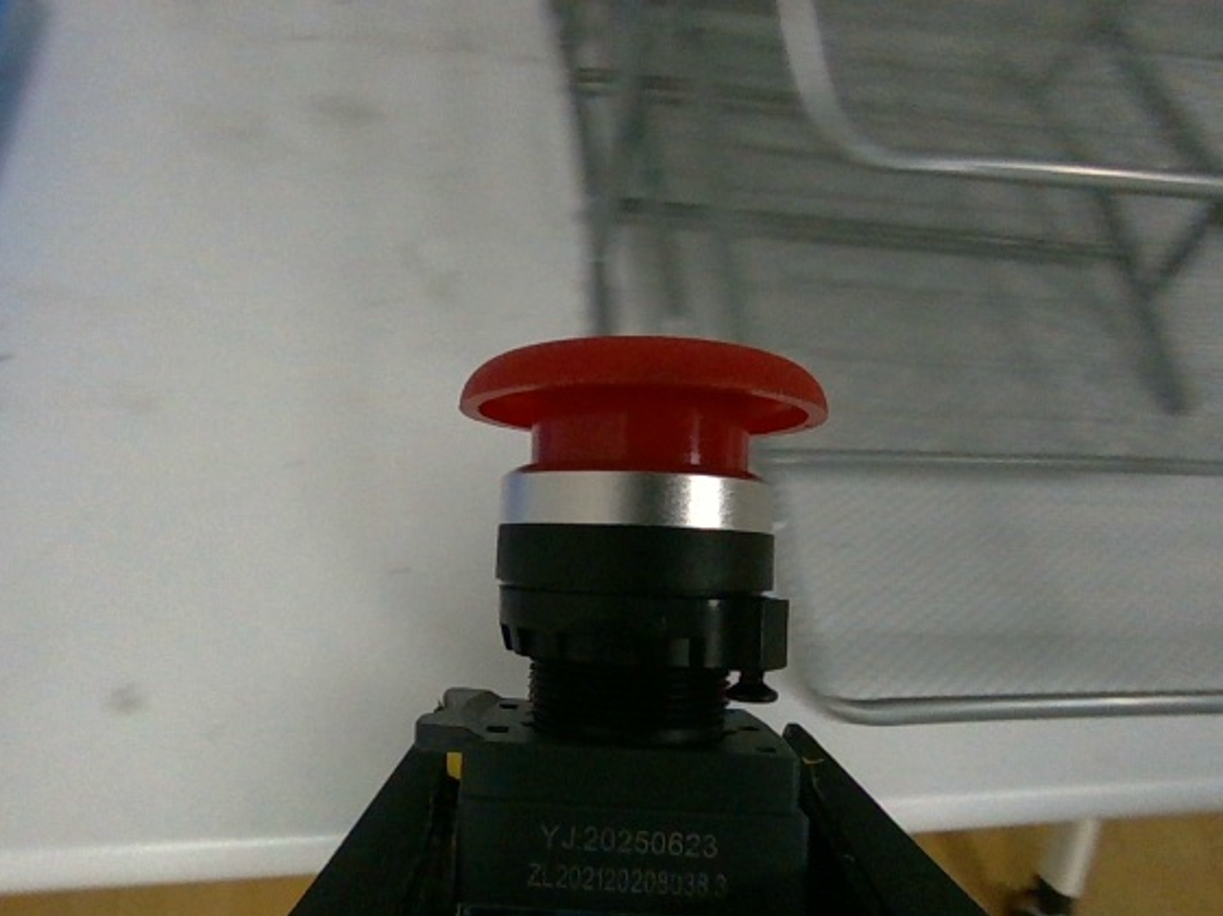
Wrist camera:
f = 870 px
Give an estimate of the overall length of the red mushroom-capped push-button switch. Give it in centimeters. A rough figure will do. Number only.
4
